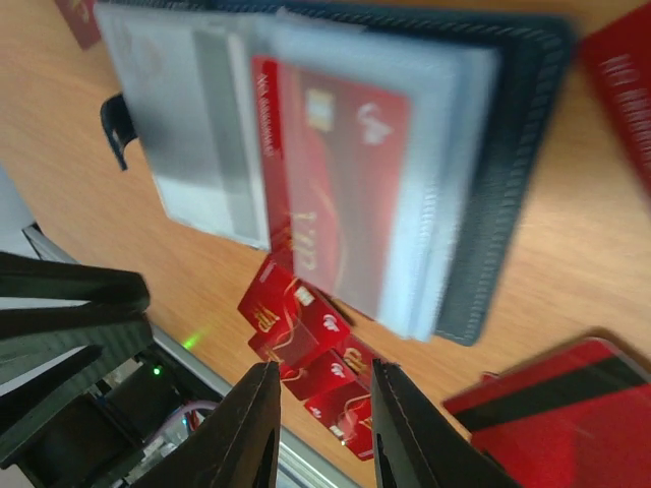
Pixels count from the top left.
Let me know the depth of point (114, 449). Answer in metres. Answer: 0.36 m
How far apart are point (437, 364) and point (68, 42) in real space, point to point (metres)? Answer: 0.23 m
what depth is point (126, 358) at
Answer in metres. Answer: 0.13 m
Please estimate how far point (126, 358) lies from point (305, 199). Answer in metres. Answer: 0.08 m
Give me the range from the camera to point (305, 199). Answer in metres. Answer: 0.14 m
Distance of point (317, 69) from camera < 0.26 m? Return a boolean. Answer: true
